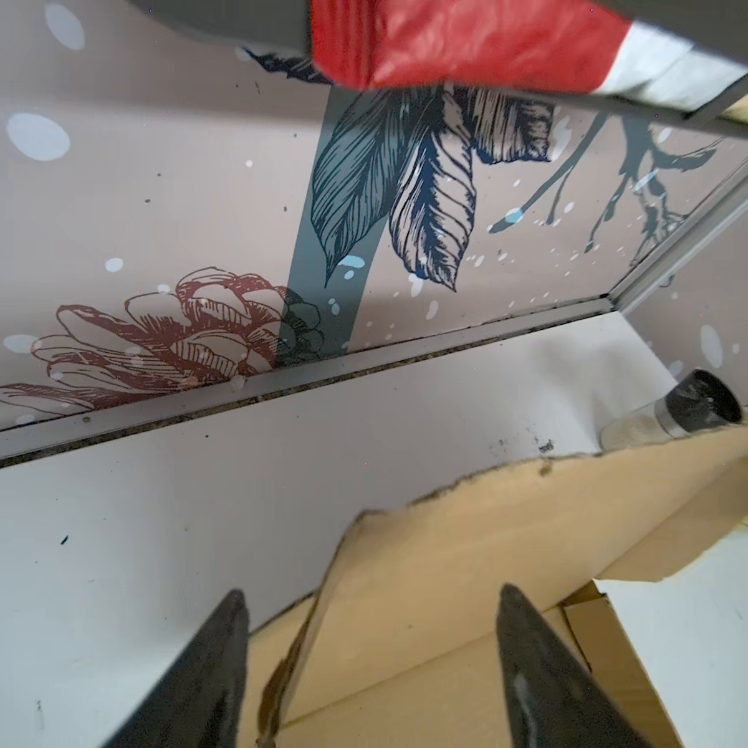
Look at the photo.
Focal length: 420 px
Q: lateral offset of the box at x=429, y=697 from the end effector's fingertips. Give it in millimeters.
right by 46 millimeters
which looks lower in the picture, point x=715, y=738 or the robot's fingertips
point x=715, y=738
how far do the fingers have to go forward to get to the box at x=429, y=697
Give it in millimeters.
113 millimeters
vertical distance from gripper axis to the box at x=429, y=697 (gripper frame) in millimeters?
down by 256 millimeters
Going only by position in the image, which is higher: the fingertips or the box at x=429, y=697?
the fingertips
